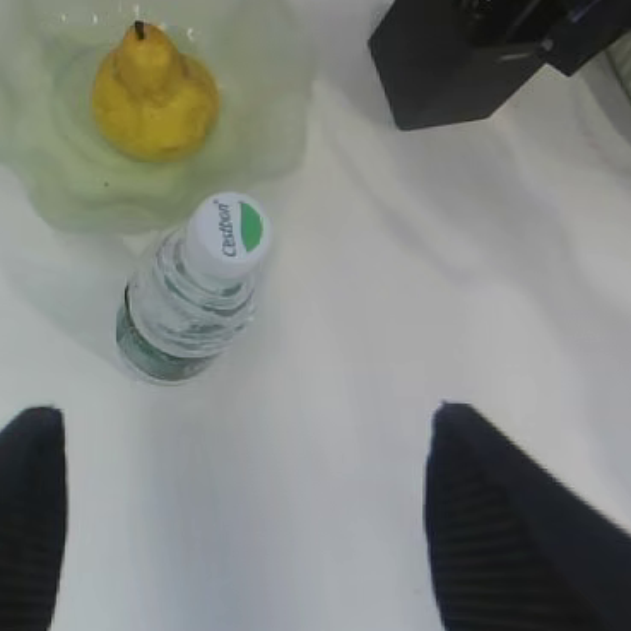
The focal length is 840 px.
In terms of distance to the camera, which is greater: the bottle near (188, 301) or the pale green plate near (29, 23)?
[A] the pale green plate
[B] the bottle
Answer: A
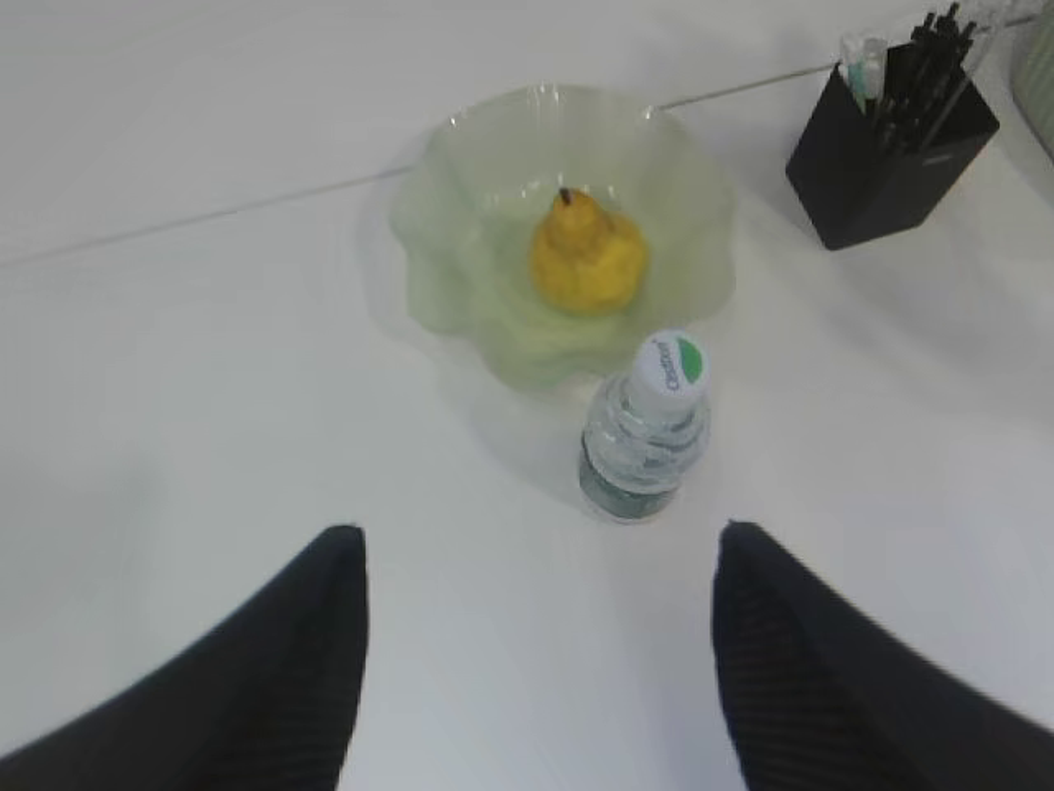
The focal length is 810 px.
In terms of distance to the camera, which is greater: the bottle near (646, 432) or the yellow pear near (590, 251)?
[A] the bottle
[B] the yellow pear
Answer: B
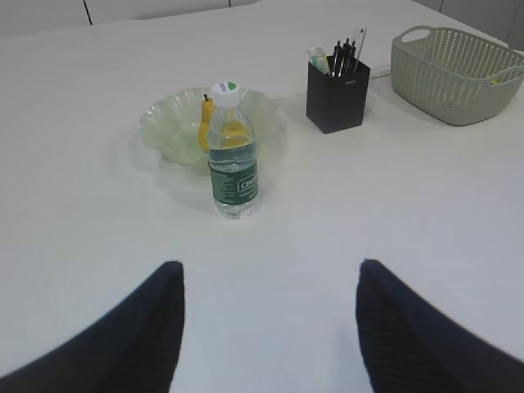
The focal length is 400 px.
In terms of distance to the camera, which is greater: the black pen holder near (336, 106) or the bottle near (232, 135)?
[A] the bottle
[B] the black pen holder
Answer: B
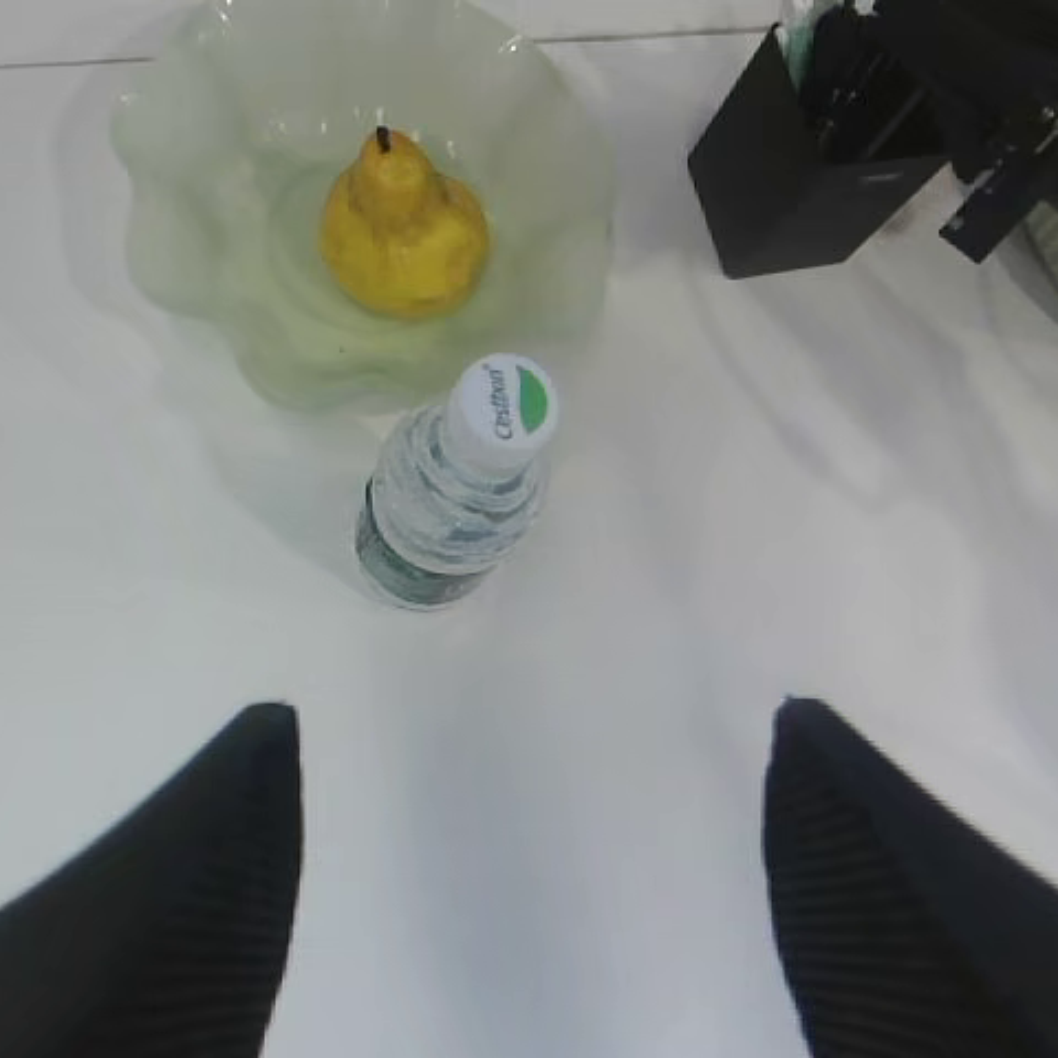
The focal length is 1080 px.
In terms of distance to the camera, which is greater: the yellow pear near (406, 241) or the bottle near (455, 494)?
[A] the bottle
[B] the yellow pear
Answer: B
